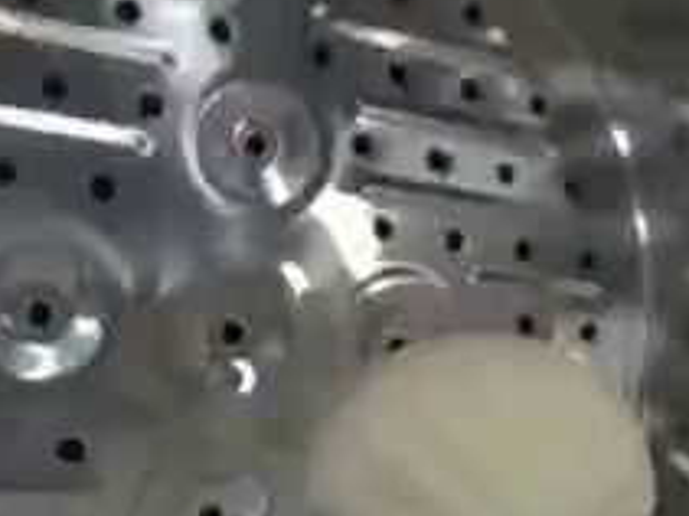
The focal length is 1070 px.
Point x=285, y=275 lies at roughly 32.2cm from the camera.
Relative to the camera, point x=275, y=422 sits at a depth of 32.1cm.
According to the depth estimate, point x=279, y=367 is 32.2cm from the camera.
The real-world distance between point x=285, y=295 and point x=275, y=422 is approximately 3.8cm.
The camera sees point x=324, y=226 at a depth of 32.5cm.
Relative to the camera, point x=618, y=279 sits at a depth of 33.9cm.
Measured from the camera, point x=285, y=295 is 32.2cm away.
